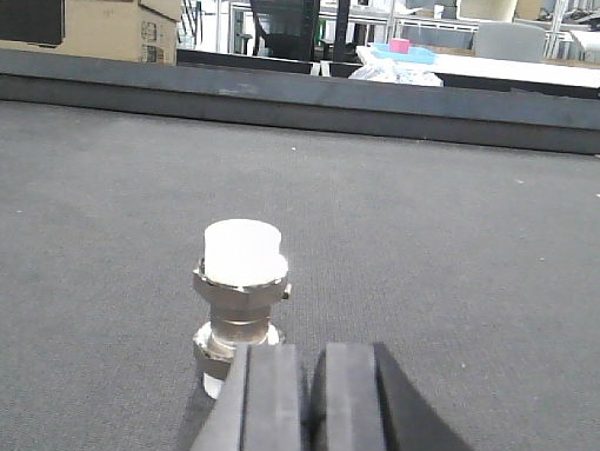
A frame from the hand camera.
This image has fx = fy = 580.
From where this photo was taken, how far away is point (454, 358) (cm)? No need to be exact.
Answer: 39cm
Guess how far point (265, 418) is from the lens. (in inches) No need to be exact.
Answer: 3in
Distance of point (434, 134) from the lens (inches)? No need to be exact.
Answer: 36in
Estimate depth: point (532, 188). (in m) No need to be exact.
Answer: 0.74m
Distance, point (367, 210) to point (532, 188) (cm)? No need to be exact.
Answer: 25cm
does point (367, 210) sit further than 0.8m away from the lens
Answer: no
